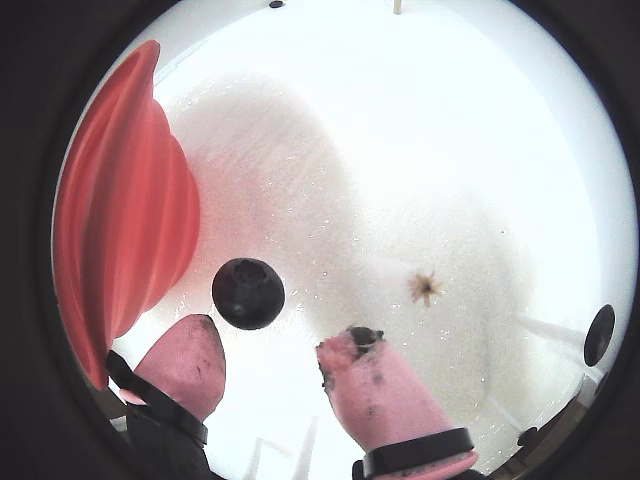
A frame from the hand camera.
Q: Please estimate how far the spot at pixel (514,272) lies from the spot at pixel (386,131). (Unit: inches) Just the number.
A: 3.3
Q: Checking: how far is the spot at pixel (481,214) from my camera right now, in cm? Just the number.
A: 15.1
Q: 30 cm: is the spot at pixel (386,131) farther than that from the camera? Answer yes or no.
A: No
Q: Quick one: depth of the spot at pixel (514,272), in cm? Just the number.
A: 15.1
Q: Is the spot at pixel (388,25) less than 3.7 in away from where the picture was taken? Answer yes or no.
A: No
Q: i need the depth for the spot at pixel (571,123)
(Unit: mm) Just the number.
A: 148
